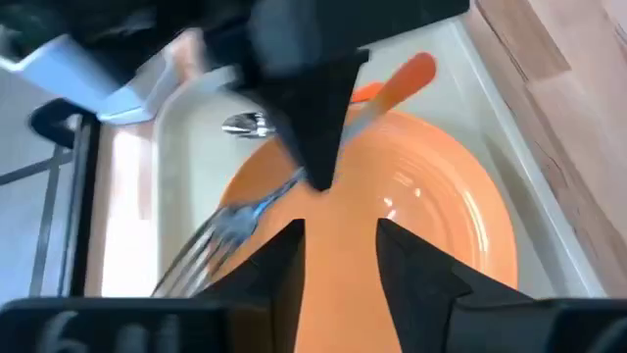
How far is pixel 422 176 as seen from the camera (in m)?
0.285

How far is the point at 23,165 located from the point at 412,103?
2.495 metres

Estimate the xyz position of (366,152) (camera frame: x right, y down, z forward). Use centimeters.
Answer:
(4.9, -2.6, 30.6)

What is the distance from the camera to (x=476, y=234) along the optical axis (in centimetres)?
24.8

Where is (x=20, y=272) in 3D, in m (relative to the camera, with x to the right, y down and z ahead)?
(-1.542, 0.484, 1.638)

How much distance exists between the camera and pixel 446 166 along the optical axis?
268mm

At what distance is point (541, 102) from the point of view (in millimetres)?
284

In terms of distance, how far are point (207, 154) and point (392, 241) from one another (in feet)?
1.066

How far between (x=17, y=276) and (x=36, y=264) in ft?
0.381

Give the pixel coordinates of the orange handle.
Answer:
[407,73]

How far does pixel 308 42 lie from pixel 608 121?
30.8cm

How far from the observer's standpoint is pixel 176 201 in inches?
13.84

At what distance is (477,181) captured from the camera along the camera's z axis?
0.249 m

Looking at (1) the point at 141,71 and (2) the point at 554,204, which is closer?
(2) the point at 554,204

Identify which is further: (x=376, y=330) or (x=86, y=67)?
(x=86, y=67)

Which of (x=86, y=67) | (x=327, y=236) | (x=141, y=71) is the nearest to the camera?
(x=327, y=236)

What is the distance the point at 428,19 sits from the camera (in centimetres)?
8.7

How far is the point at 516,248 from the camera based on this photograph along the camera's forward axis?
249 mm
